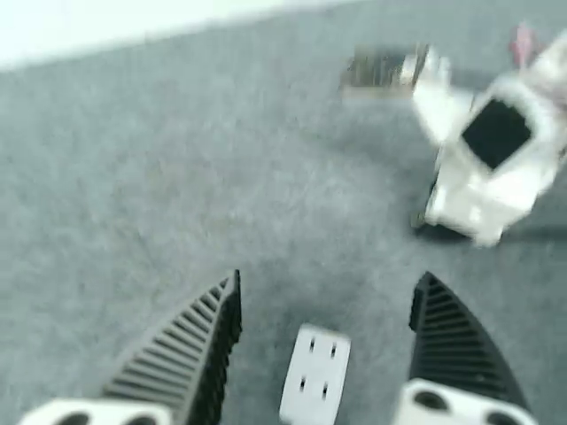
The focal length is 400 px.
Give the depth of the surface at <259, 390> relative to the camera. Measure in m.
0.205 m
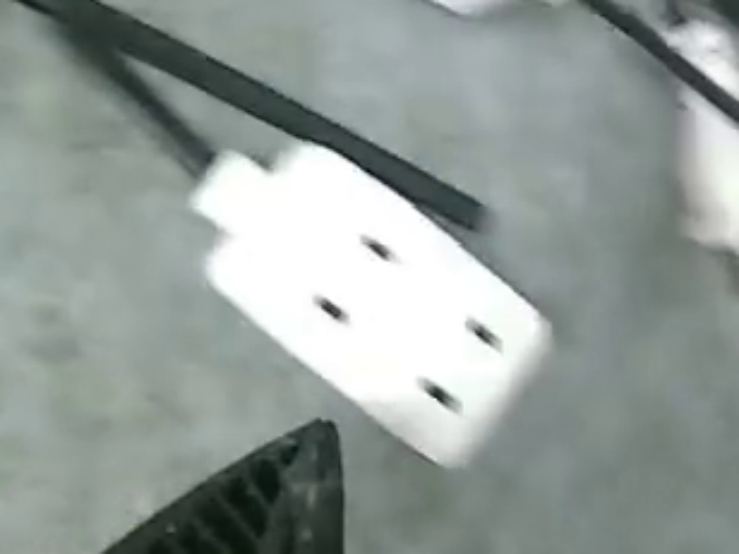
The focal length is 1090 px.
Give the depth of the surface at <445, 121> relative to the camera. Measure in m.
0.200 m
